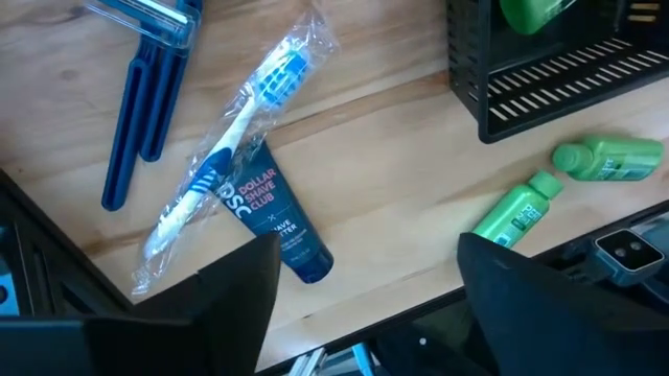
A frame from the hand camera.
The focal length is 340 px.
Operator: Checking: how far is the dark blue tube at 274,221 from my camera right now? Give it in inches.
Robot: 8.6 inches
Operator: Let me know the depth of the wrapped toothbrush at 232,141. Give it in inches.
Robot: 7.5 inches
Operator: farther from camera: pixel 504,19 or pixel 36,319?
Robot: pixel 504,19
